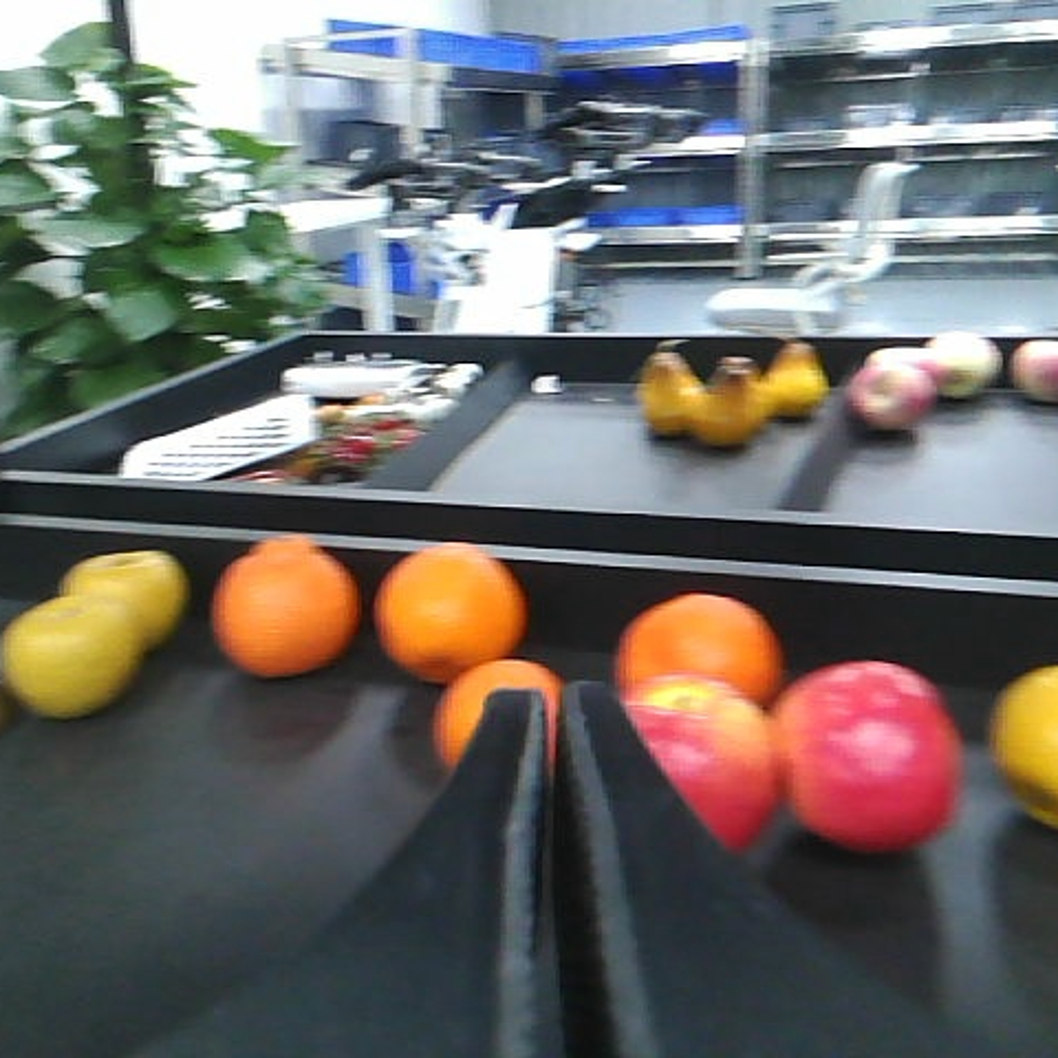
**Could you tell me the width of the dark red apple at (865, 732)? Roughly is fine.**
87 millimeters.

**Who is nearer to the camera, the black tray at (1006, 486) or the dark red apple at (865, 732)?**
The dark red apple.

